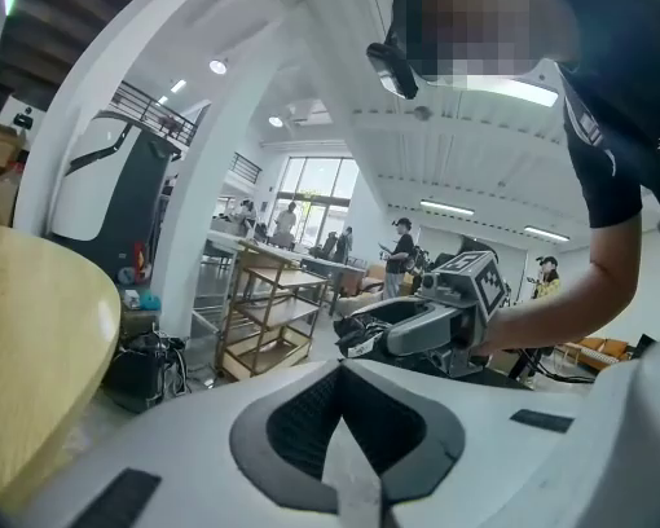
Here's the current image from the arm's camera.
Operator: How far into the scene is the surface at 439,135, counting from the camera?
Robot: I'd say 2.2 m.
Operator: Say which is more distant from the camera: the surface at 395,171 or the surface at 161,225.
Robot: The farther one is the surface at 395,171.
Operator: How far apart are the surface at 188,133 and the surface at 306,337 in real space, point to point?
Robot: roughly 7.3 m
